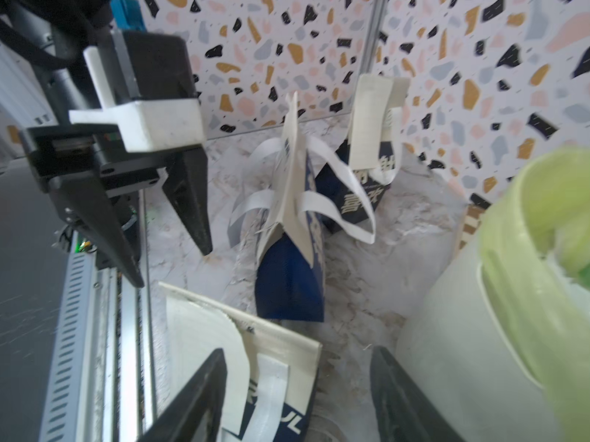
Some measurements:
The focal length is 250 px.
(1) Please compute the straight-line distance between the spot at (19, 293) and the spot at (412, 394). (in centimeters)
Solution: 60.8 centimetres.
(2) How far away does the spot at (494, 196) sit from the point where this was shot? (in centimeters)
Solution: 57.2 centimetres.
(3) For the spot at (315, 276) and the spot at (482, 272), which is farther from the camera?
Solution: The spot at (315, 276).
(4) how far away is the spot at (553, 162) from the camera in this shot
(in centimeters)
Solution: 21.9 centimetres.
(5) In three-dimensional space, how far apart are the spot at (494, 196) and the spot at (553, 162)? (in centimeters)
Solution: 42.5 centimetres.
